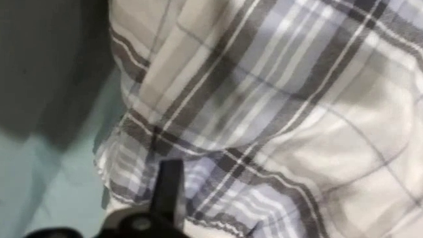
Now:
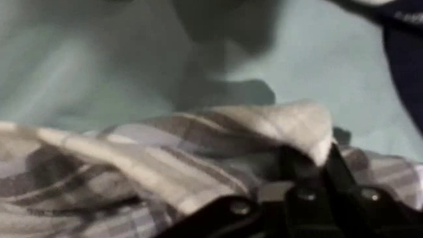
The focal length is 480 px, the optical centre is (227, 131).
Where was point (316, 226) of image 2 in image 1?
on the gripper
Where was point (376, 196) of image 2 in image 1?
on the gripper
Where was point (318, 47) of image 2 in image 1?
out of view
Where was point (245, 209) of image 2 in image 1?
on the gripper
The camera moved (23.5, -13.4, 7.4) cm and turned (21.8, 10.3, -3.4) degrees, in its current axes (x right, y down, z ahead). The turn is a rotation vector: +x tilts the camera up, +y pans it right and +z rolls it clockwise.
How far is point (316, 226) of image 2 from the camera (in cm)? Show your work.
In image 1: it moves with the camera, so can't triangulate
Estimated depth ≈ 10.6 cm
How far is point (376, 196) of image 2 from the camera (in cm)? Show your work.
In image 1: it moves with the camera, so can't triangulate
Estimated depth ≈ 12.7 cm
